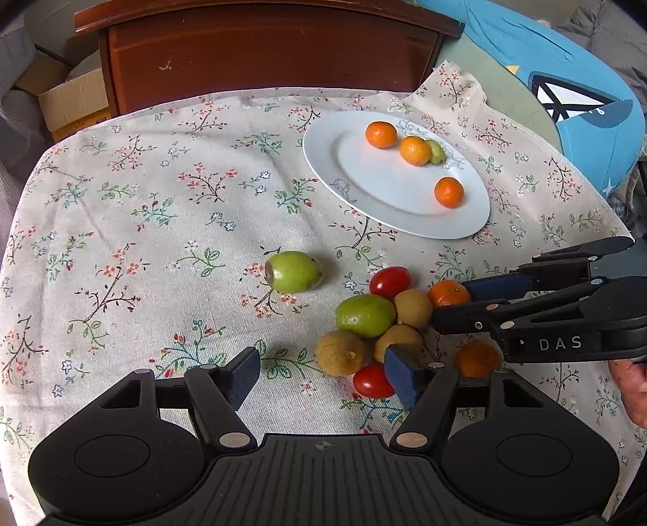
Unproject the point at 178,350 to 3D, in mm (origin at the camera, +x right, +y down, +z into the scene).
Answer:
(-86, 42, 160)

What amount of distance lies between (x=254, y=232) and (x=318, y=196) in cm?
6.7

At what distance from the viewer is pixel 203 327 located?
172 mm

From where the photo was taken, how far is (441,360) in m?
0.186

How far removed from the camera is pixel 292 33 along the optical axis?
0.261m

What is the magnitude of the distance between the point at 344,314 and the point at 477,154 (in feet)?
1.089

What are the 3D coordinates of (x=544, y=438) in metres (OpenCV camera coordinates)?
(0.050, 0.037, 0.048)

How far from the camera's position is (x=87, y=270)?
0.568 ft

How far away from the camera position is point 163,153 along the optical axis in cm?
25.0

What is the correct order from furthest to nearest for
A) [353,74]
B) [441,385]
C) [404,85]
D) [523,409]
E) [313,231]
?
[404,85]
[353,74]
[313,231]
[441,385]
[523,409]

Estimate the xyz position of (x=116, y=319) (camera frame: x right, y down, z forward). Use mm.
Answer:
(-135, 26, 161)

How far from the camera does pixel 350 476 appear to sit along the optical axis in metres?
0.050

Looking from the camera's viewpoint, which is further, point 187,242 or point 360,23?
point 360,23

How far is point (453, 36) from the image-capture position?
1.004 feet

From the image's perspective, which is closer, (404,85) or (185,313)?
(185,313)

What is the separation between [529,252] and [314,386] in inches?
10.24

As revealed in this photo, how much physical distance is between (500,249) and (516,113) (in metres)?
0.205

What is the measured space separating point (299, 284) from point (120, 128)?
291mm

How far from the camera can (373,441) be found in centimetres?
6.0

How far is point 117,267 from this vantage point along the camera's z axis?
181 millimetres

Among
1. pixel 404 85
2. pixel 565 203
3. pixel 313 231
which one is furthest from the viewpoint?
pixel 404 85

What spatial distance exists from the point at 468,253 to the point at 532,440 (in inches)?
8.56

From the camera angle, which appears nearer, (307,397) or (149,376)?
(149,376)
